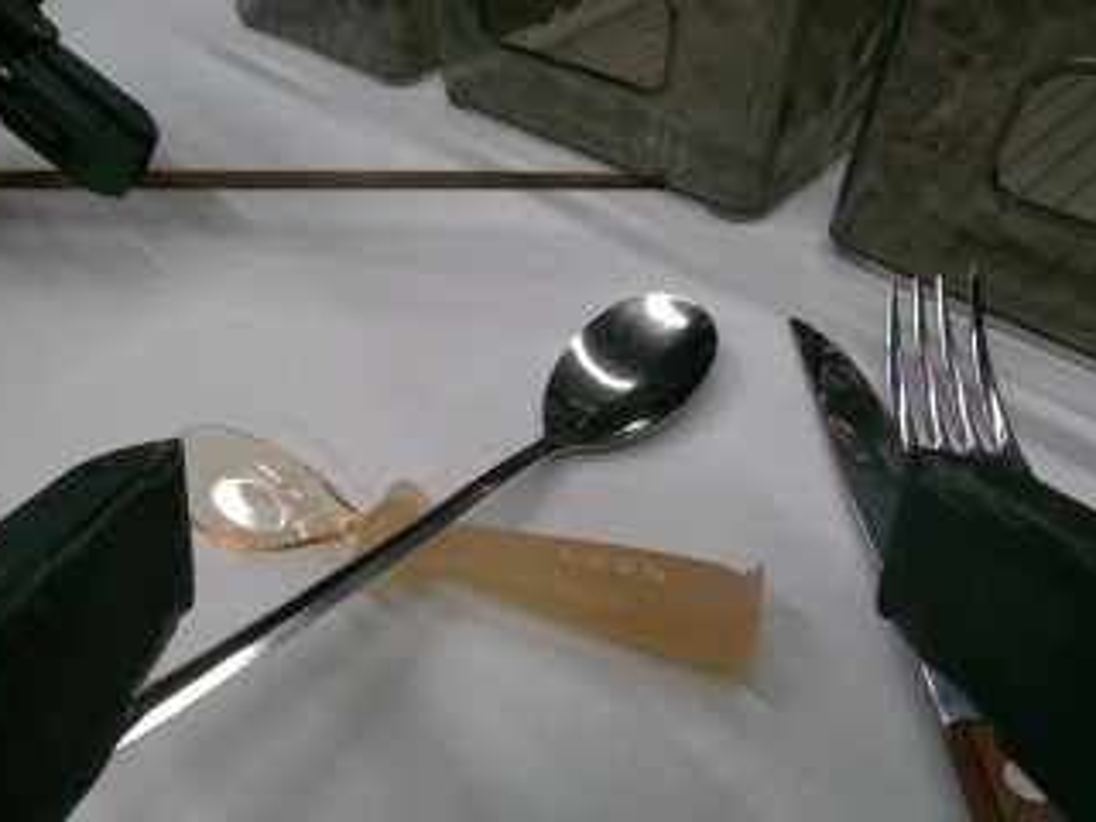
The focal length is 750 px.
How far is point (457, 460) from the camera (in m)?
0.177
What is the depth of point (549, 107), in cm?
26.1
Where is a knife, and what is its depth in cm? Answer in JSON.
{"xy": [833, 385], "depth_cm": 17.6}
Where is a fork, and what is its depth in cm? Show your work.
Location: (950, 419)
Endpoints: (890, 393), (990, 367)
Apparent size = sqrt((990 - 890)^2 + (393 - 367)^2) = 103 px
Actual size ≈ 2.4 cm
Depth = focal length * actual size / apparent size = 750 * 2.4 / 103 = 17.5 cm
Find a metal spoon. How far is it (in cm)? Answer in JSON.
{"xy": [631, 368], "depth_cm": 18.0}
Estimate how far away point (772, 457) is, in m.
0.167
